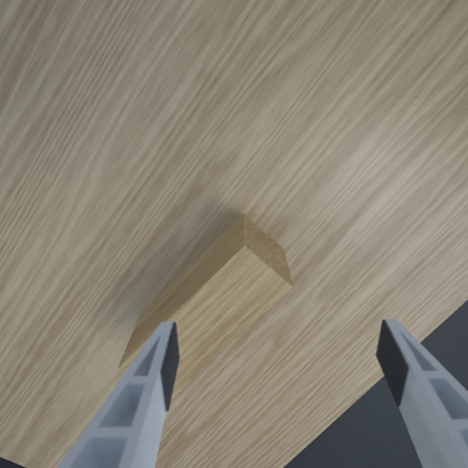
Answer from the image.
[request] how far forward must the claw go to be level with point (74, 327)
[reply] approximately 159 mm
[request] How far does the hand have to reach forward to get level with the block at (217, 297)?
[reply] approximately 104 mm
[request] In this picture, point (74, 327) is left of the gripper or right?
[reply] left
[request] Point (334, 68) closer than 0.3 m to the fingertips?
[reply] yes
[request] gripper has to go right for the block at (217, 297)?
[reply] no
